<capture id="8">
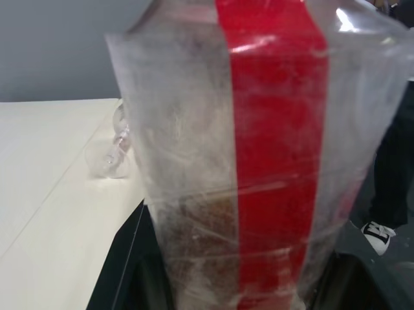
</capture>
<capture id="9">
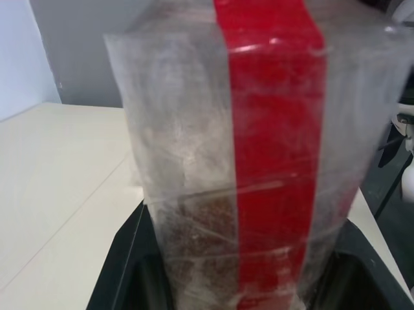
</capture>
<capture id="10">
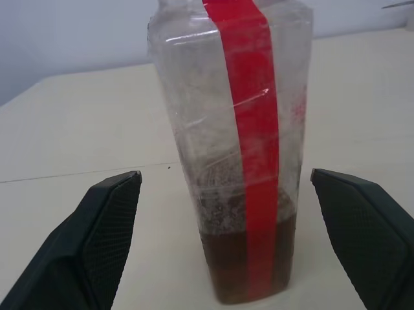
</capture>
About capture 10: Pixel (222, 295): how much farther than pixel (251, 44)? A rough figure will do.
Around 7 centimetres
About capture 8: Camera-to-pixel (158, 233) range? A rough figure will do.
Around 7 centimetres
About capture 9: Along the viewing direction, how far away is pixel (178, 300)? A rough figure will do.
Around 7 centimetres
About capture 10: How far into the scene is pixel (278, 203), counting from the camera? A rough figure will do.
Around 10 centimetres
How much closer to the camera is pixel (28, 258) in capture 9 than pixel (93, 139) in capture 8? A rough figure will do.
20 centimetres
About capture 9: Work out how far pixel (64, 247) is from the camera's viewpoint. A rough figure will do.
Around 30 centimetres
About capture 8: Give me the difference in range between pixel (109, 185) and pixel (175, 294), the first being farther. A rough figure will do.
Around 31 centimetres
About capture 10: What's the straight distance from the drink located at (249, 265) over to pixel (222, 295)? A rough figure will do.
Around 3 centimetres
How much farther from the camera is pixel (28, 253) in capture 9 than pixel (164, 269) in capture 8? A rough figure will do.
22 centimetres
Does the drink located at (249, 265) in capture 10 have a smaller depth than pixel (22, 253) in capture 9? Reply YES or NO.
YES
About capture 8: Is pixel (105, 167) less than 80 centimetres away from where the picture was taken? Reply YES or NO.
YES
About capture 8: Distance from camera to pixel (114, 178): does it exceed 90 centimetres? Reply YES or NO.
NO
